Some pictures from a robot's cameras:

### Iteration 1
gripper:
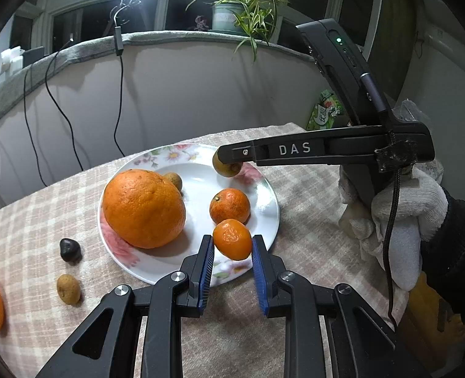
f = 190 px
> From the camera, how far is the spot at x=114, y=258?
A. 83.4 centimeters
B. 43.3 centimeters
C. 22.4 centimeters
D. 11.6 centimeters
D. 11.6 centimeters
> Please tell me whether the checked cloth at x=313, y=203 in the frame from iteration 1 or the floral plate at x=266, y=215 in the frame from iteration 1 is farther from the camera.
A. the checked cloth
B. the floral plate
A. the checked cloth

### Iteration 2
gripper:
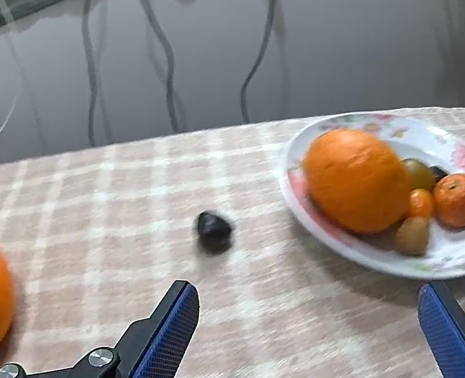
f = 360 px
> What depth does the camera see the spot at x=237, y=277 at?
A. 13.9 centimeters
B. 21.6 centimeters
B. 21.6 centimeters
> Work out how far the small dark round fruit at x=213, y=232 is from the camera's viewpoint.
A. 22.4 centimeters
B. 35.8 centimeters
A. 22.4 centimeters
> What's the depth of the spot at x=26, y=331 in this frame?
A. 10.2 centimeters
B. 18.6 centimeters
B. 18.6 centimeters
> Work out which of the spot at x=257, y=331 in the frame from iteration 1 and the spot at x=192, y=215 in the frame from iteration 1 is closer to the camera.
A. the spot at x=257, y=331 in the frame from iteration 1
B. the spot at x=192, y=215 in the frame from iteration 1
A. the spot at x=257, y=331 in the frame from iteration 1
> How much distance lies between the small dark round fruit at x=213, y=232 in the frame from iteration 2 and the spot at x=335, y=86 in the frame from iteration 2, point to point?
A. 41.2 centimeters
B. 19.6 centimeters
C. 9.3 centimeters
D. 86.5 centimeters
A. 41.2 centimeters
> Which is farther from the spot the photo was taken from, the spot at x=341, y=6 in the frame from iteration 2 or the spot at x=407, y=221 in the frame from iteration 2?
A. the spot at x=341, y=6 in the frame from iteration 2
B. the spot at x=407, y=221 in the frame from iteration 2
A. the spot at x=341, y=6 in the frame from iteration 2
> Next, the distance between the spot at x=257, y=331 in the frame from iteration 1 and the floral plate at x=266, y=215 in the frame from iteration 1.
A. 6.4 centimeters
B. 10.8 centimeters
B. 10.8 centimeters
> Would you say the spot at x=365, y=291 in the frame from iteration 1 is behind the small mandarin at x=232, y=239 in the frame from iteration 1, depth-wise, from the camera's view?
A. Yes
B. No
A. Yes
